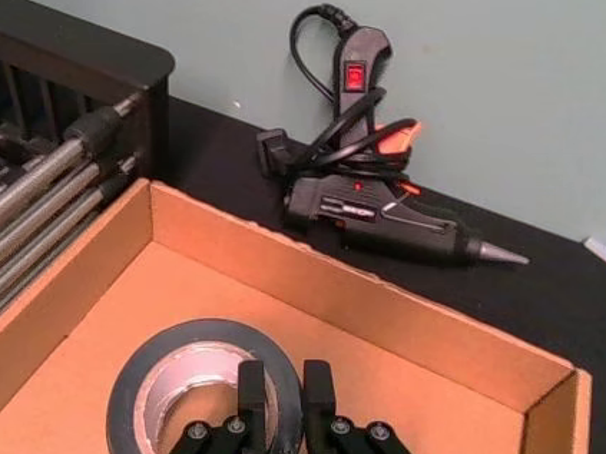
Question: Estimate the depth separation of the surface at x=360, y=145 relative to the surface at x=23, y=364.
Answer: 0.058 m

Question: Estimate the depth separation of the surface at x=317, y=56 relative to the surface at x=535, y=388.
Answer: 0.075 m

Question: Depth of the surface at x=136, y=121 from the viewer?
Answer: 0.239 m

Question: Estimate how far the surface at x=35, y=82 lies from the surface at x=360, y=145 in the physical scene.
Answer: 0.167 m

